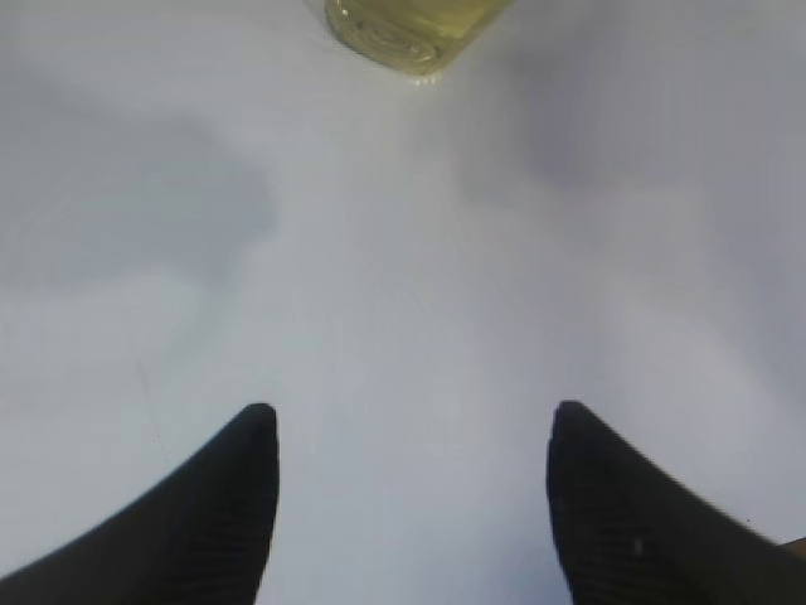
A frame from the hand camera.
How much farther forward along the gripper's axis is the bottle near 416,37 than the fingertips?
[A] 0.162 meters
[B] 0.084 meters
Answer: [A]
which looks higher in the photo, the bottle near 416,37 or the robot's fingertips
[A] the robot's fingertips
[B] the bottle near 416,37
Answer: [B]
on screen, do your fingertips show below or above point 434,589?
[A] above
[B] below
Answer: [A]
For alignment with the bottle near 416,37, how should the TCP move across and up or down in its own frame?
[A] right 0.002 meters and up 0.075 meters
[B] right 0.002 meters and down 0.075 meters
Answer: [A]
